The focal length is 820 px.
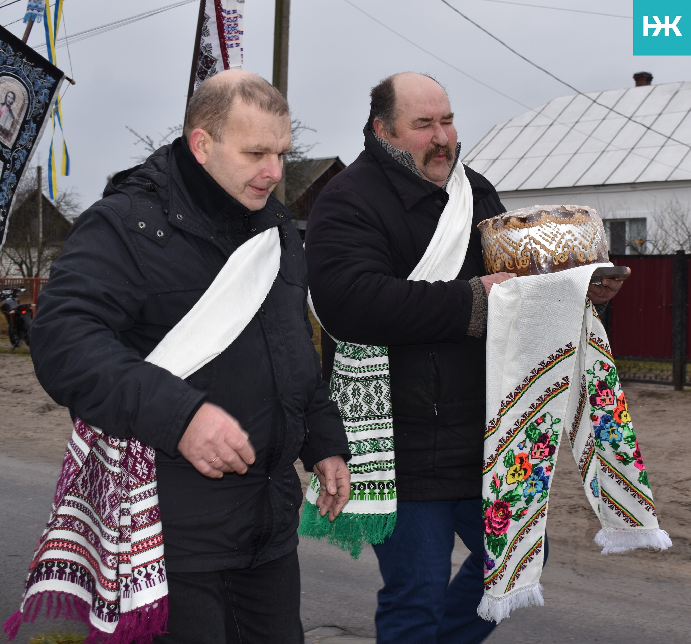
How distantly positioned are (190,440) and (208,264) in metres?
0.52

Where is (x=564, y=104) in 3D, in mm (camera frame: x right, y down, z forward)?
(7146, -7124, 26875)

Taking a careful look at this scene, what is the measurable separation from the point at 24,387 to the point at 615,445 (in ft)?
31.9

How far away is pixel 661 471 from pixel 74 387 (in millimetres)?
5224

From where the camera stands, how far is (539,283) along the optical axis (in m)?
2.57

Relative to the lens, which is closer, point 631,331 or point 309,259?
point 309,259

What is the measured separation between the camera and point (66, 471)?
1948 millimetres

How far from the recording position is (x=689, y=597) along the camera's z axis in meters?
3.87

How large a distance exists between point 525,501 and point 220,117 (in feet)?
4.96

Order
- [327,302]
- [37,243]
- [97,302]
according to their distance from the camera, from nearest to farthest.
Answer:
[97,302]
[327,302]
[37,243]

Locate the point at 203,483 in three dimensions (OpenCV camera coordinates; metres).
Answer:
(-0.35, 0.40, 2.02)

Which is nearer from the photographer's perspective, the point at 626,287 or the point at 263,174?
the point at 263,174

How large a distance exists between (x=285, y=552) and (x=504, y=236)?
1201 millimetres

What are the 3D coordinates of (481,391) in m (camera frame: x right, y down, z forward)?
(0.45, 0.23, 2.69)

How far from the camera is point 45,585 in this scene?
1.88 meters

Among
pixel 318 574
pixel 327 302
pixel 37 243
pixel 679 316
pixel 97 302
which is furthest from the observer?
pixel 37 243

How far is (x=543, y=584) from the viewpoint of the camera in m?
4.16

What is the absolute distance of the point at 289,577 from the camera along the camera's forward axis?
7.33 ft

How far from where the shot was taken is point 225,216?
6.86ft

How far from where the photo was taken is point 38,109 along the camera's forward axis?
19.8 ft

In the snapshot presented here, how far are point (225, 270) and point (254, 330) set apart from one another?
169mm

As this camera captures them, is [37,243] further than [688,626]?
Yes

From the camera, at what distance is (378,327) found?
8.23 ft
